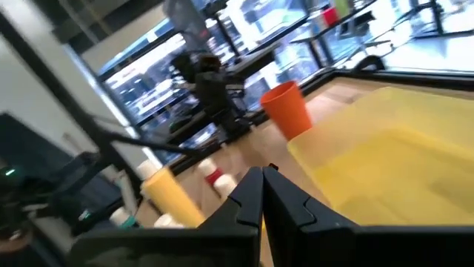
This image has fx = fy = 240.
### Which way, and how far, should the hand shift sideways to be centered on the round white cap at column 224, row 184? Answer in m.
Left: 0.035 meters.

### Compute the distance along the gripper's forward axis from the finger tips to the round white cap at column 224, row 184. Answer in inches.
7.3 inches.

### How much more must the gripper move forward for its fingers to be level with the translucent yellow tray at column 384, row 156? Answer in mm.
222 millimeters.

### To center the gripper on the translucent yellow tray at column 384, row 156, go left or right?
Right.

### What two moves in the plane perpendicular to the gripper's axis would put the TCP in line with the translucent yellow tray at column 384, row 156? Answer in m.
Right: 0.197 meters / down: 0.098 meters.

